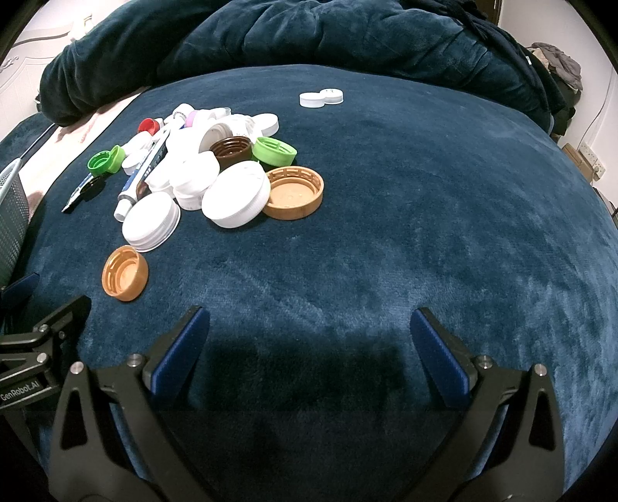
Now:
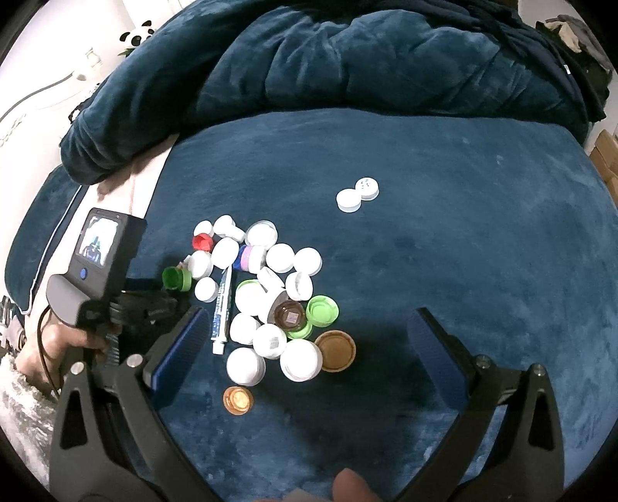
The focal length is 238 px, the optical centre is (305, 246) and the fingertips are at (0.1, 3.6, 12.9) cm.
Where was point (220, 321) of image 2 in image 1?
[135, 175]
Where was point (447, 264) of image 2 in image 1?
[421, 142]
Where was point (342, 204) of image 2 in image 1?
[304, 103]
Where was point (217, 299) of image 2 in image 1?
[141, 160]
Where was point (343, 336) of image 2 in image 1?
[303, 173]
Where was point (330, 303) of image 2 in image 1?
[285, 147]
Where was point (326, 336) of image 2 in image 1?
[277, 174]
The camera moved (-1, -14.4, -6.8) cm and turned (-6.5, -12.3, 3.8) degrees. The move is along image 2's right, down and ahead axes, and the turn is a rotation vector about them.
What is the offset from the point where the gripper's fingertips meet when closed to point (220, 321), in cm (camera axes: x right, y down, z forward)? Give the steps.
Same point in image 1: (135, 175)
Lens distortion: too large to triangulate
Depth ≈ 22.7 cm
Right of the camera ≈ -8.8 cm
Down from the camera ≈ 7.8 cm
Offset = (right, down, depth) - fingertips = (-8.8, 7.8, 22.7) - (0.1, 3.6, 12.9) = (-8.9, 4.2, 9.8) cm
Between the fingers? no
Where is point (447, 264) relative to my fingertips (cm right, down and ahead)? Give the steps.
Same point in image 1: (421, 142)
Lens distortion: too large to triangulate
Depth ≈ 21.7 cm
Right of the camera ≈ 14.8 cm
Down from the camera ≈ 1.9 cm
Offset = (right, down, depth) - fingertips = (14.8, 1.9, 21.7) - (0.1, 3.6, 12.9) = (14.7, -1.7, 8.8) cm
Between the fingers? no
